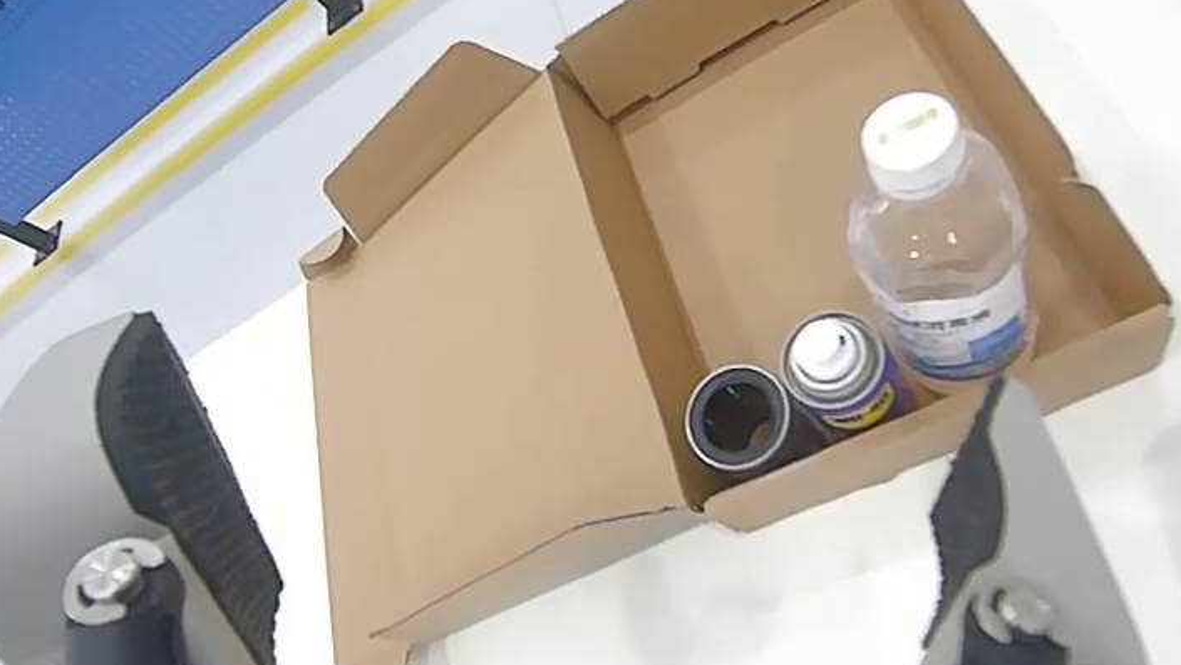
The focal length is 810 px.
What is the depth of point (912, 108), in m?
0.256
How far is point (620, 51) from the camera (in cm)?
52.1
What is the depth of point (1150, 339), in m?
0.320
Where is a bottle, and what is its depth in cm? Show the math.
Position in the image: (940, 248)
Edges: (855, 266), (1023, 210)
Size in pixels = sqrt((1023 - 855)^2 + (266 - 210)^2) = 177 px
Actual size ≈ 6.0 cm
Depth = focal length * actual size / size in pixels = 810 * 6.0 / 177 = 27.5 cm
